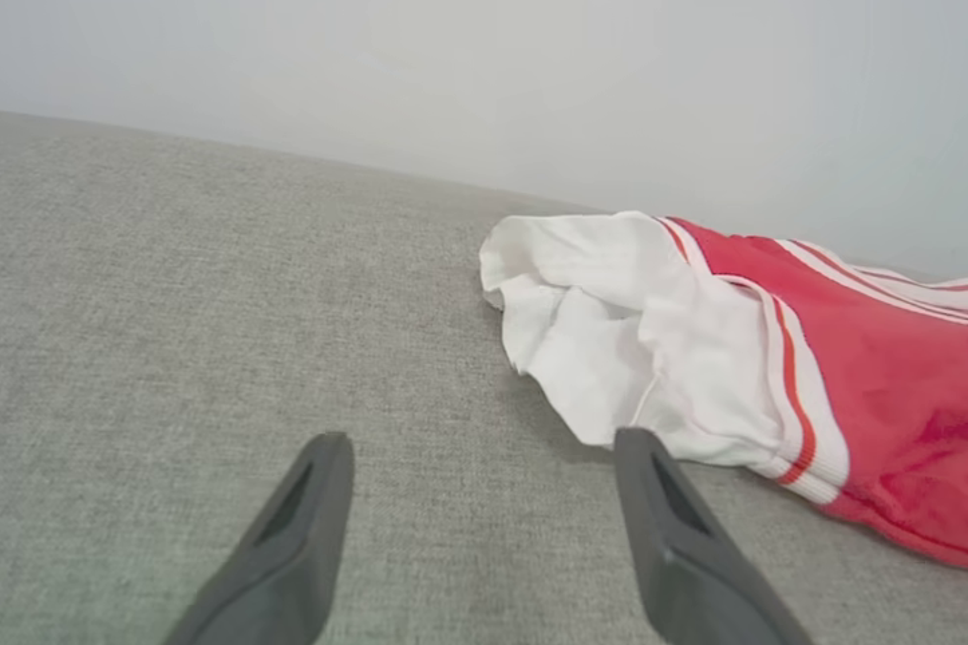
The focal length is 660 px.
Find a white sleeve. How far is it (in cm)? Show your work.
Pixel: (631, 329)
Edge pixels: (503, 310), (766, 353)
Apparent size = sqrt((766 - 503)^2 + (353 - 310)^2) = 266 px
Actual size: about 8.3 cm
Distance = focal length * actual size / apparent size = 660 * 8.3 / 266 = 20.6 cm
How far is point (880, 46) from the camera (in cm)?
47.9
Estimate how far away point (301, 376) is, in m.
0.183
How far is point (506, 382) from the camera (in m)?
0.198
